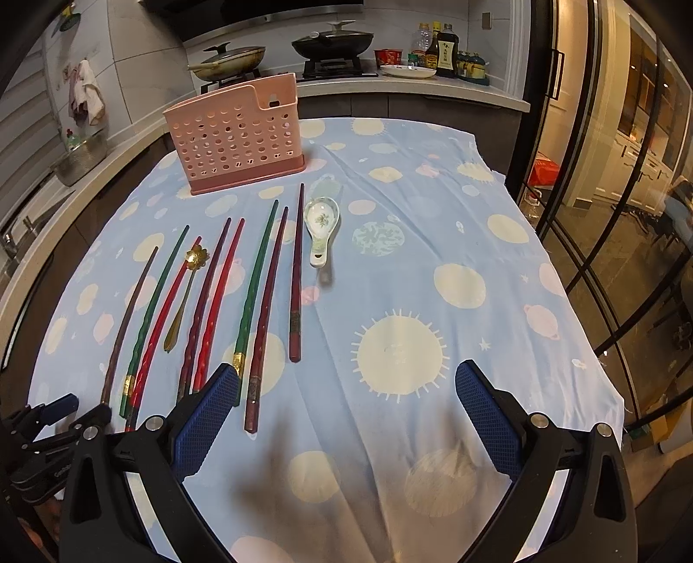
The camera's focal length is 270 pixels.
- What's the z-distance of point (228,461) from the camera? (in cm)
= 13.8
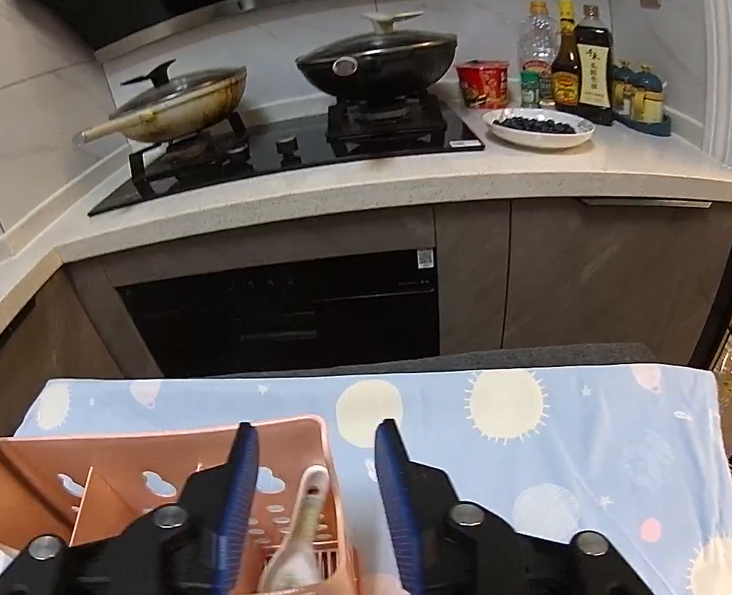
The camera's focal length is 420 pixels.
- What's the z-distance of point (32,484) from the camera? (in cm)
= 16.5
